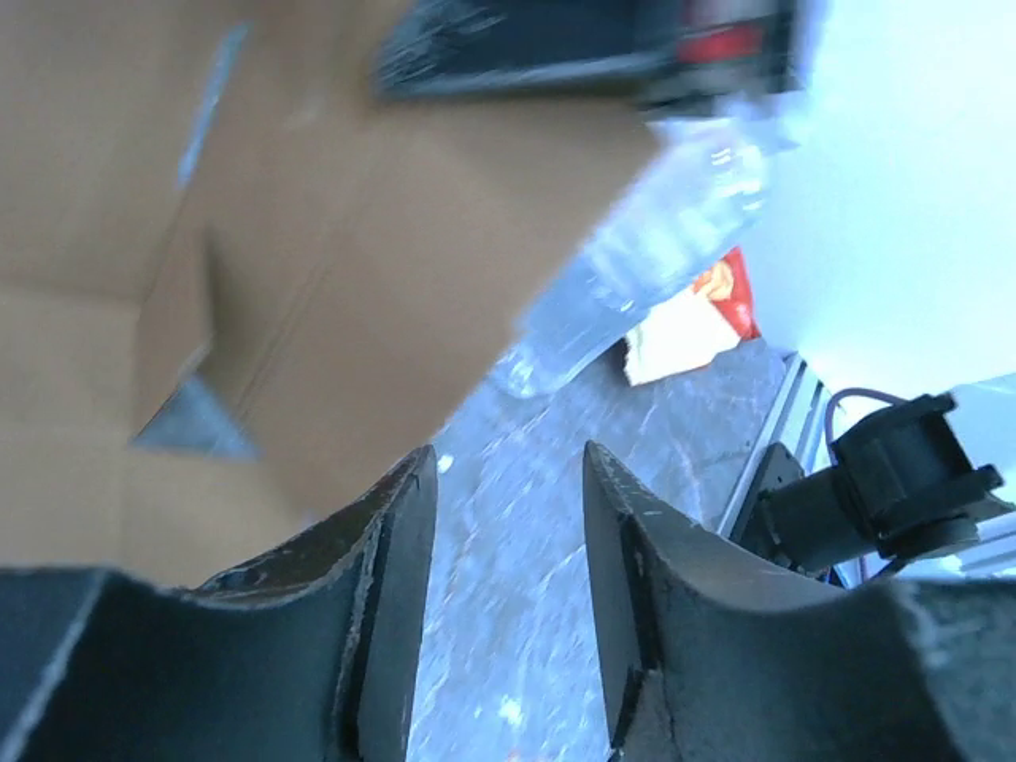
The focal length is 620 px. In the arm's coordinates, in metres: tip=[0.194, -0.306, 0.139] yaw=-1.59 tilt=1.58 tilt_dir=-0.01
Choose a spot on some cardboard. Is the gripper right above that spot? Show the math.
Cardboard: pixel (354, 246)
Where the gripper would land: (316, 624)
Gap right in the picture: about -0.045 m, after correcting for the viewing angle (in raw pixels, the point is right of the landing spot)
Gap up in the picture: about 0.064 m
Picture right, in the arm's axes = (cos(yaw), sin(yaw)) = (cos(-1.59), sin(-1.59)) = (-0.019, -1.000)
Picture up, in the arm's axes = (-sin(yaw), cos(yaw)) = (1.000, -0.019)
Move = gap right * picture right + gap up * picture up = -0.045 * (-0.019, -1.000) + 0.064 * (1.000, -0.019) = (0.065, 0.044) m
New position = tip + move = (0.194, -0.306) + (0.065, 0.044) = (0.259, -0.262) m
Length of the move = sqrt(0.065^2 + 0.044^2) = 0.078 m
Lined up (within 0.02 m)? 0.078 >= 0.02, so no
